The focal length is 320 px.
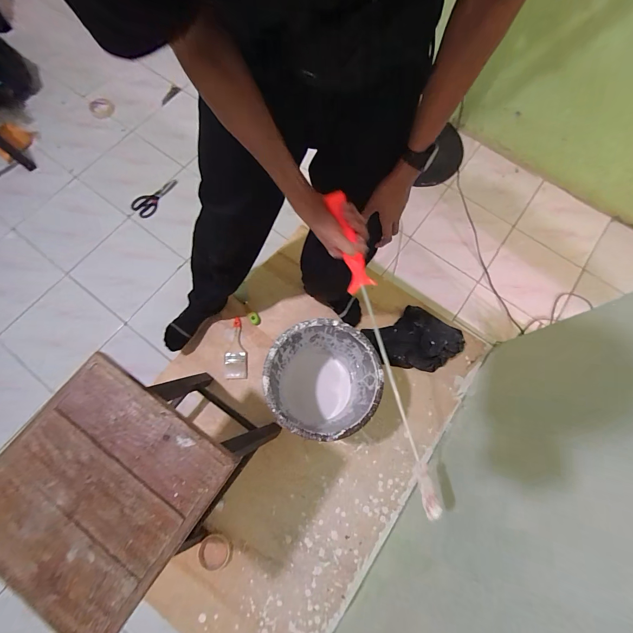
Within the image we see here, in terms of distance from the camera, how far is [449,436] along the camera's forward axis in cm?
100.6

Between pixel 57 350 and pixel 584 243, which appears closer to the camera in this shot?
pixel 57 350

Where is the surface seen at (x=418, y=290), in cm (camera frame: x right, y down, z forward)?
(37.5, -9.7, 118.0)

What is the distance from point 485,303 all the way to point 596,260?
500 mm

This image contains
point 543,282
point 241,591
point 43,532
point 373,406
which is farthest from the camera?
point 543,282

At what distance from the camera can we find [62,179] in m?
1.219

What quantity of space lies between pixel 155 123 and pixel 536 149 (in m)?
1.540

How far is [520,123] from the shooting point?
1236 millimetres

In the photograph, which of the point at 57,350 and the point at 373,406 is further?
the point at 57,350

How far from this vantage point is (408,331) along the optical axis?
1.095 m

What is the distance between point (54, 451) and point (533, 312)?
1.403 m

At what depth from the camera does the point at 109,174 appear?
1246 millimetres

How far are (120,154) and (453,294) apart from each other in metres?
1.397

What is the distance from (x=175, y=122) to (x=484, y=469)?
1577mm

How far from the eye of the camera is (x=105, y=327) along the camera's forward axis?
4.241ft

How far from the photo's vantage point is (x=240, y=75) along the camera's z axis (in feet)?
1.383

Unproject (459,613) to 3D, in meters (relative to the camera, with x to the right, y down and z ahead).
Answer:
(0.249, 0.515, 0.557)

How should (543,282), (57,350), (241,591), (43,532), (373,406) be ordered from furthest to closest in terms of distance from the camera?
1. (543,282)
2. (57,350)
3. (241,591)
4. (373,406)
5. (43,532)

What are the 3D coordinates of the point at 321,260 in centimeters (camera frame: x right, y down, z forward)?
(1.7, -18.8, 108.6)

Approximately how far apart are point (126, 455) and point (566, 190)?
1.727 meters

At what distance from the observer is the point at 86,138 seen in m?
1.269

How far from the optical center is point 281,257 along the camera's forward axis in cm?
121.2

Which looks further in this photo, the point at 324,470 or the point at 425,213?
the point at 425,213
